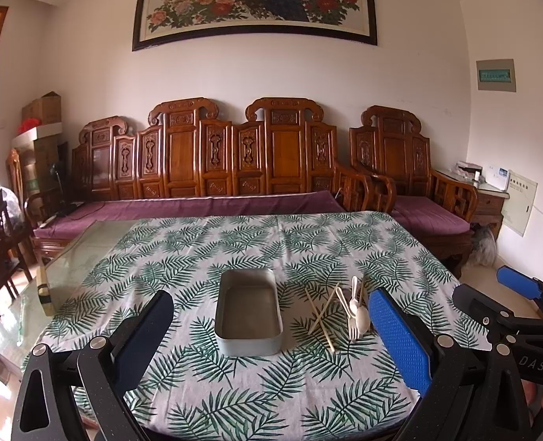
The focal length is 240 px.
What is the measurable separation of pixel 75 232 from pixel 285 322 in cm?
132.8

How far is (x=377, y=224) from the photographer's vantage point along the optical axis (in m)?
0.907

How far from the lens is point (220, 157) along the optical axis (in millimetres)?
1549

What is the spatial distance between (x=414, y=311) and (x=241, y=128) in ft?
4.737

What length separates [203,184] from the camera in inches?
62.00

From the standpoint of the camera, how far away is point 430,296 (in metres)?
0.506

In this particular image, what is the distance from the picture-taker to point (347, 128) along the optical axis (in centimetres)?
158.3

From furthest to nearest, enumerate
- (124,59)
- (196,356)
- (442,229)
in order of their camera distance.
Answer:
(124,59) → (442,229) → (196,356)

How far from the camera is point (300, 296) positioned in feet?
1.798

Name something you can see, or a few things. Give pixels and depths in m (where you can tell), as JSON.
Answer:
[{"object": "leaf-print cloth", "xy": [271, 239], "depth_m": 0.804}, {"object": "carved wooden sofa", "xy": [231, 160], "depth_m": 1.552}, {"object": "empty grey metal tin", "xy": [249, 344], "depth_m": 0.372}, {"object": "small wooden block", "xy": [44, 290]}]

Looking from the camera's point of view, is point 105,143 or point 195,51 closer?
point 195,51

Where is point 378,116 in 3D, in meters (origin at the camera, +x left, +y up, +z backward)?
(-0.775, 0.756, -1.512)

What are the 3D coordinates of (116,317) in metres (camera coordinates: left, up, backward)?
(0.359, -0.225, -0.443)

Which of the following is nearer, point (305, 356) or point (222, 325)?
point (305, 356)

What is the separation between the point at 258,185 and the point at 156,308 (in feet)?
4.992

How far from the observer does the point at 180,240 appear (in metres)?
0.790

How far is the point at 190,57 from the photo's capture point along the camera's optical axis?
1.347 m

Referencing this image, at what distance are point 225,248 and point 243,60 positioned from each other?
1344mm
